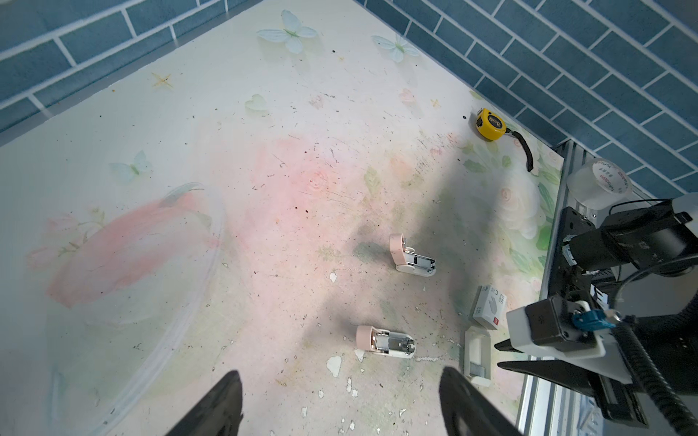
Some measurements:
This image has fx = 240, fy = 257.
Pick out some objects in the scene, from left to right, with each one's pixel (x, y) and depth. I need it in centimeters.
pink and white stapler: [405, 259], 33.3 cm
small white box: [477, 347], 33.9 cm
small white box: [488, 310], 35.6 cm
yellow tape measure: [492, 126], 48.6 cm

